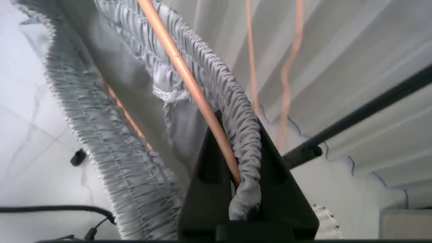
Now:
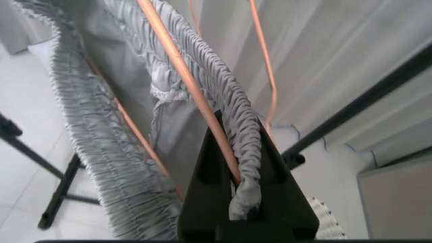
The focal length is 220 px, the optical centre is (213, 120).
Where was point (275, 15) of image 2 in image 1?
[330, 18]
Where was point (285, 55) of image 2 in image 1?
[331, 62]
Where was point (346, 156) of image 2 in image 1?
[374, 187]
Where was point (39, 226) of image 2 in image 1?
[70, 163]
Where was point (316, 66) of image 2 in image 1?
[362, 81]
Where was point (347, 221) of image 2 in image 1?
out of view
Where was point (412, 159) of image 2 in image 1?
out of view
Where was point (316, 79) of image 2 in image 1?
[359, 95]
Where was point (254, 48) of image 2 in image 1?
[300, 49]
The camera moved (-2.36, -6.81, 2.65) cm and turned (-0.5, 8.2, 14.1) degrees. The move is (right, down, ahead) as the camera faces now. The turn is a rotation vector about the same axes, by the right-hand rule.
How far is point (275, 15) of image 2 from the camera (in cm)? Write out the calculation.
In image 1: (330, 18)
Lens distortion: small
Without the rotation = (330, 18) rotated by (0.5, -8.2, -14.1) degrees = (267, 1)
Parallax in y = 1 - 15 = -14 px
Pixels from centre = 1 - 120 = -119 px
Depth = (focal length × move down - pixels from centre × move ahead) / parallax = (220 × (-6.81) - (-119) × 2.65) / (-14) = (-1498.2 - (-315.35)) / (-14) = -1182.85 / (-14) = 84.5 cm
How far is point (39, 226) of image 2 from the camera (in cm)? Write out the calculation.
In image 1: (70, 163)
Lens distortion: small
Without the rotation = (70, 163) rotated by (0.5, -8.2, -14.1) degrees = (38, 207)
Parallax in y = 207 - 226 = -19 px
Pixels from centre = 207 - 120 = 87 px
Depth = (focal length × move down - pixels from centre × move ahead) / parallax = (220 × (-6.81) - 87 × 2.65) / (-19) = (-1498.2 - 230.55) / (-19) = -1728.75 / (-19) = 91.0 cm
